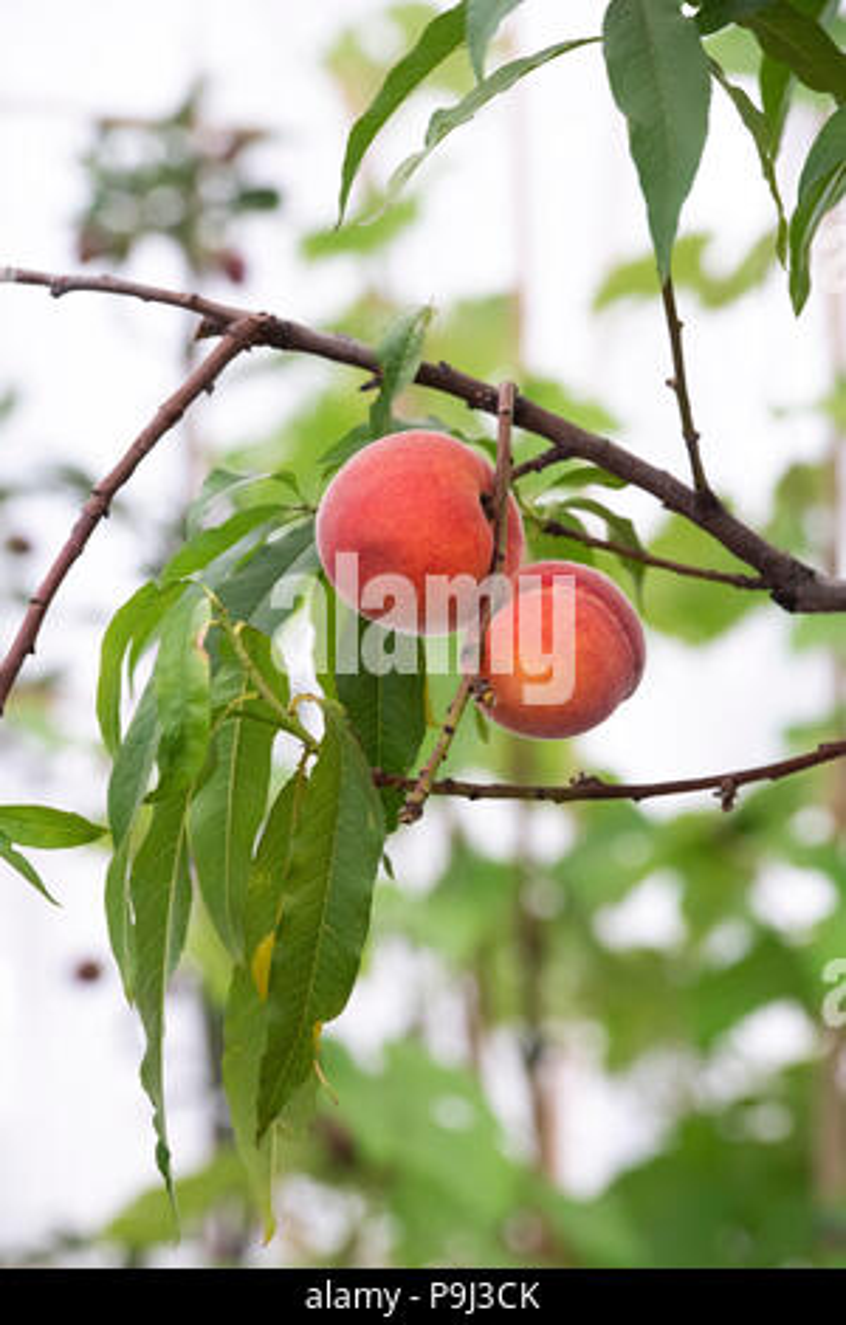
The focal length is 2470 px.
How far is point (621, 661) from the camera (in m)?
0.81
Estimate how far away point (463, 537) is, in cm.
77.8
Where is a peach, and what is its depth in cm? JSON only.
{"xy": [413, 531], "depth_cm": 77.2}
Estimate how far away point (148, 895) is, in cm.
76.4
